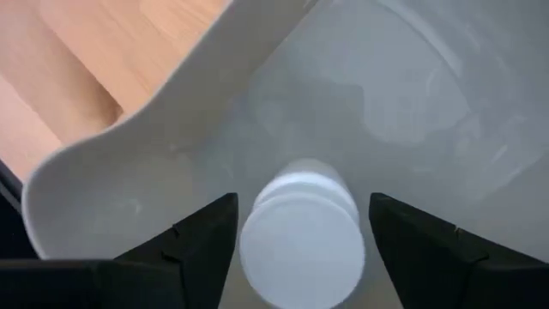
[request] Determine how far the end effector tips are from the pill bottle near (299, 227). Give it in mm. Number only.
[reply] 37
